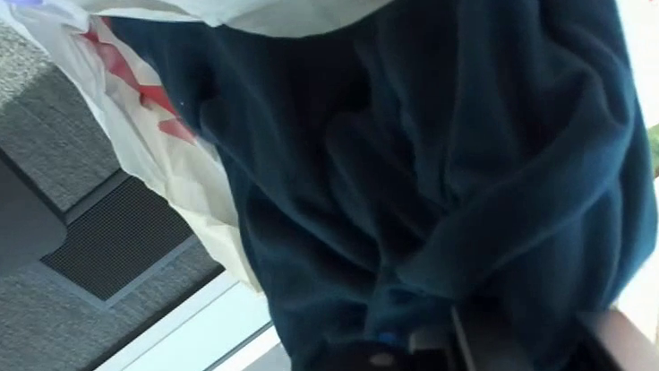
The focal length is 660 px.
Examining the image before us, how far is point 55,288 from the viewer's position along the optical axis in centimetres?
147.1

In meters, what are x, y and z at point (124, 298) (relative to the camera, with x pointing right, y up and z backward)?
(-0.469, -0.262, -1.543)

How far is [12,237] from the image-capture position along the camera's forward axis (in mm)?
539

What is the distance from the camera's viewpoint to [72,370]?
1609 millimetres

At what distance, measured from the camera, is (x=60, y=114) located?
127.5cm

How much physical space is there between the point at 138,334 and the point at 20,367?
0.863 feet

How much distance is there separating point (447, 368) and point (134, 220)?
4.572ft

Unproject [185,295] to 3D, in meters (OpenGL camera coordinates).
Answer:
(-0.340, -0.263, -1.590)

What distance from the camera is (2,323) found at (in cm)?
148.5

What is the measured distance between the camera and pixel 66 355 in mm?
1580

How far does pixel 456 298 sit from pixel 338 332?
0.140 feet

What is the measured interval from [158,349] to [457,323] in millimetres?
1611

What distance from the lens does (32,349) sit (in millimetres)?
1542

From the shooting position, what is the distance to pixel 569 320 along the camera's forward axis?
0.128 metres

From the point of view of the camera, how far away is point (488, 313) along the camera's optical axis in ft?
0.406

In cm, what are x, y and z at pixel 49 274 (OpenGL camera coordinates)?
(-59.3, -19.3, -145.2)
